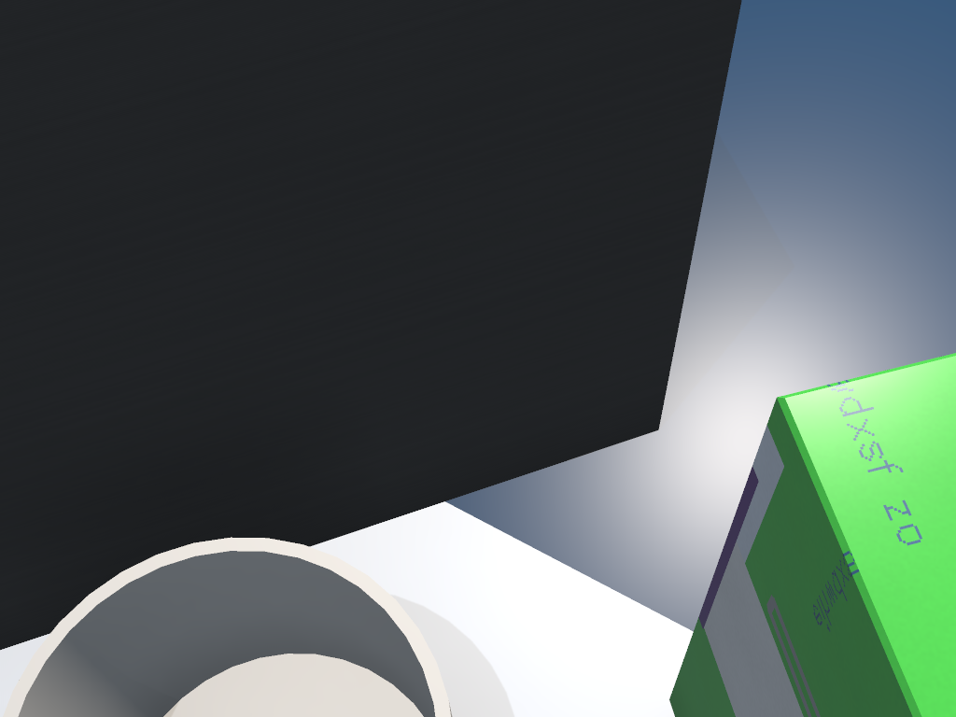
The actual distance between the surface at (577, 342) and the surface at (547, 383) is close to 0.7 in.
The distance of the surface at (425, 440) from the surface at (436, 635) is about 2.2 in.
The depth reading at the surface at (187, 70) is 7.4 in.
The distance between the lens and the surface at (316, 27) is 7.5 in.
